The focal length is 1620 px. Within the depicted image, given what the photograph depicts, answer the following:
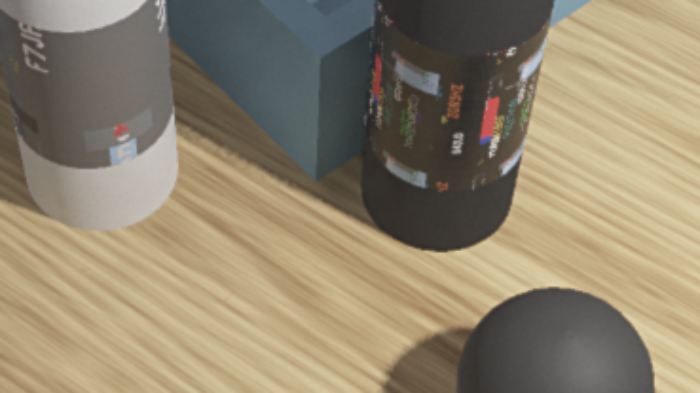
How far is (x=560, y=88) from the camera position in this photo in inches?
26.42

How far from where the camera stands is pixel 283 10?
23.22 inches

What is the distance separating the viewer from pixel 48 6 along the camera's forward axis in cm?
51.7

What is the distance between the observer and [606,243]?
626mm

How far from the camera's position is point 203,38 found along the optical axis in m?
0.65

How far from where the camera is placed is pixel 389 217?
0.61 meters

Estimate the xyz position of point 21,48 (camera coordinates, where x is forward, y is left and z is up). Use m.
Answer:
(0.541, 0.110, 0.050)

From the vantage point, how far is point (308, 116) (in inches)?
24.08

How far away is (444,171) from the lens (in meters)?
0.58

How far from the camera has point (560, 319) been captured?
0.53 metres
